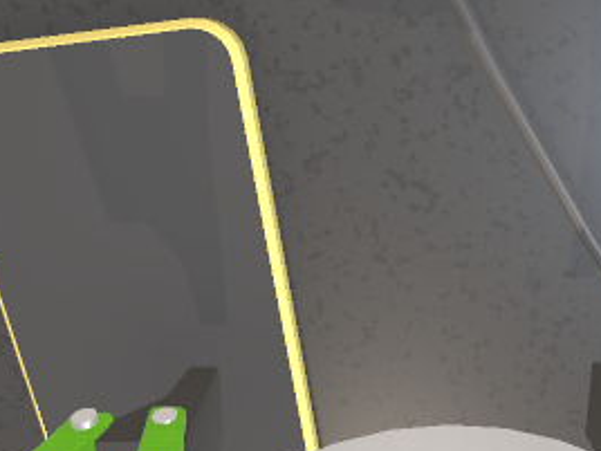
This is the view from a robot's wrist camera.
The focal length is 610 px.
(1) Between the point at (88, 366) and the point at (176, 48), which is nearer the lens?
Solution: The point at (176, 48) is in front.
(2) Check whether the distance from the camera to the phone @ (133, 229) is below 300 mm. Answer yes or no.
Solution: yes
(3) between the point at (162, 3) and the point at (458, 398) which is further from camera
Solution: My answer is the point at (458, 398).
